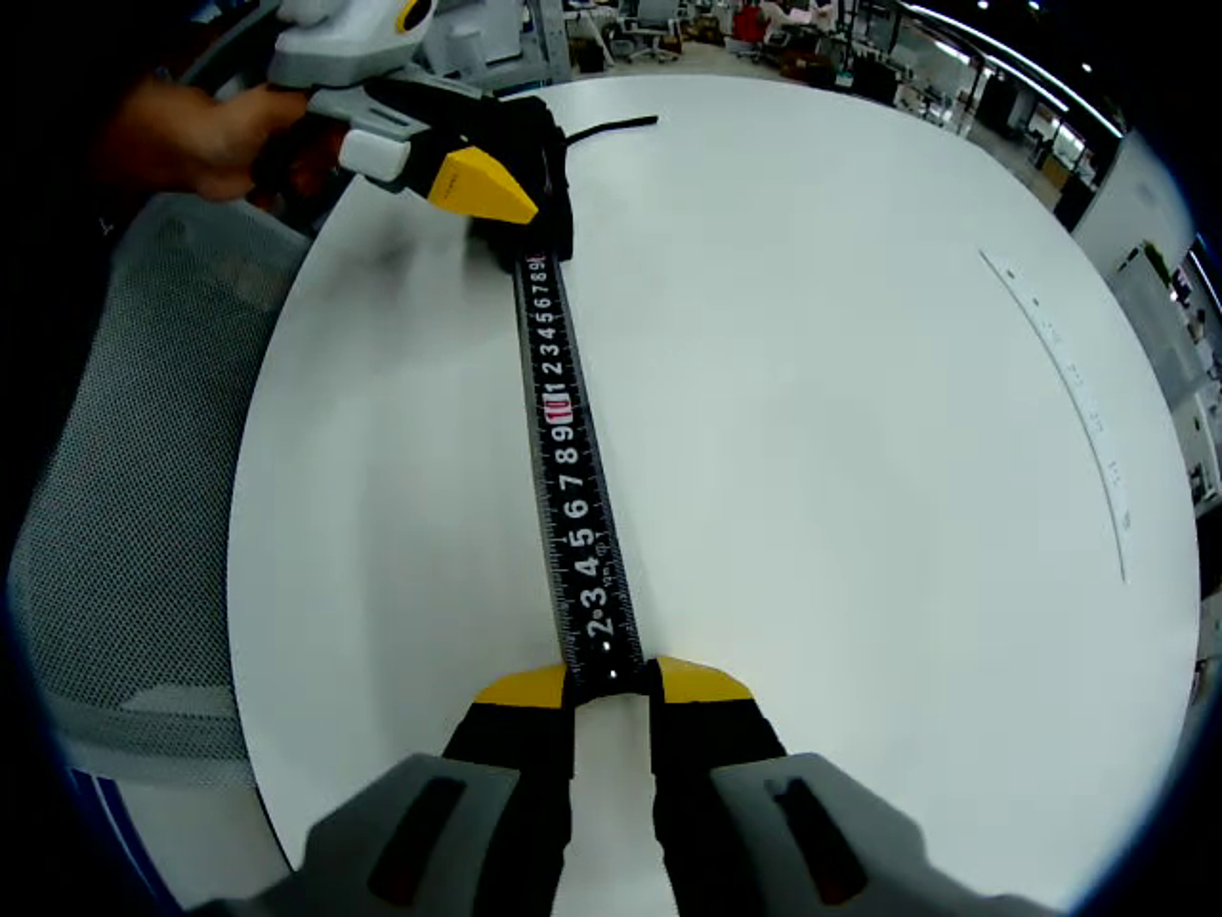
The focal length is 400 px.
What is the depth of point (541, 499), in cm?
12.8
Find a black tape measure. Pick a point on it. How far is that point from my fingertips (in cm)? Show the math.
Where the fingertips would meet: at (628, 656), depth ≈ 12.5 cm
Black tape measure: at (596, 625), depth ≈ 11.2 cm
Ahead = object depth − fingertip depth = 11.2 − 12.5 = -1.3 cm
Right of the fingertips ≈ -1.0 cm
Down from the fingertips ≈ -1.7 cm
Distance = √(ahead² + right² + down²) = √((-1.3)² + (-1.0)² + (-1.7)²) = 2.4 cm
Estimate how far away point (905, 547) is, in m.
0.130
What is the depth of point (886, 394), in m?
0.154
